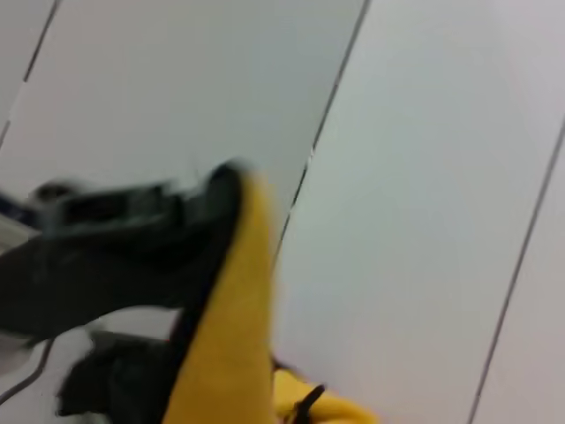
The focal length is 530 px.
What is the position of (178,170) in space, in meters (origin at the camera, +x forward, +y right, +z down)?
(0.747, -0.153, -0.060)

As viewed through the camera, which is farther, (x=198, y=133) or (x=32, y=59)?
(x=198, y=133)

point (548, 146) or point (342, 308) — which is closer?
point (548, 146)

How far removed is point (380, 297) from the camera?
0.644 m

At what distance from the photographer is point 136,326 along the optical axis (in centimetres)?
75.2

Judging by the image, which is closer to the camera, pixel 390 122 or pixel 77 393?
pixel 77 393

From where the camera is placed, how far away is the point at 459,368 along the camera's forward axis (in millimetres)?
530

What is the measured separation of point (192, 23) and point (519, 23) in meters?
0.405

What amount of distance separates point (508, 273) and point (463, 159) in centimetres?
14.4

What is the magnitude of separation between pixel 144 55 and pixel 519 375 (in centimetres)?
56.8

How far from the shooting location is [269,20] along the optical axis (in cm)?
76.4

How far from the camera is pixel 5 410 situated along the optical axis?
687mm

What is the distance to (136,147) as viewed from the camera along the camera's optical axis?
71.3cm

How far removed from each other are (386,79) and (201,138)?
0.269 m

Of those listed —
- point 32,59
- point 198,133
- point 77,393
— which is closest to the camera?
point 77,393

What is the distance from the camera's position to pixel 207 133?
2.484 ft

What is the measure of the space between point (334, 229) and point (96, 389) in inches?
14.77

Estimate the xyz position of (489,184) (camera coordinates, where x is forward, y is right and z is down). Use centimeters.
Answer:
(56.6, 21.2, -3.1)

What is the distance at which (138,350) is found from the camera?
1.942 ft

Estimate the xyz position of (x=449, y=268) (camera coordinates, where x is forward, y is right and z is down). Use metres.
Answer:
(0.577, 0.173, 0.058)

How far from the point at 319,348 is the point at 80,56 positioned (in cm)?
47.5

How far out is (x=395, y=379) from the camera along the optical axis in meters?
0.588

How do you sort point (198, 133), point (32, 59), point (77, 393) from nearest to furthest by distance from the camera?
point (77, 393), point (32, 59), point (198, 133)
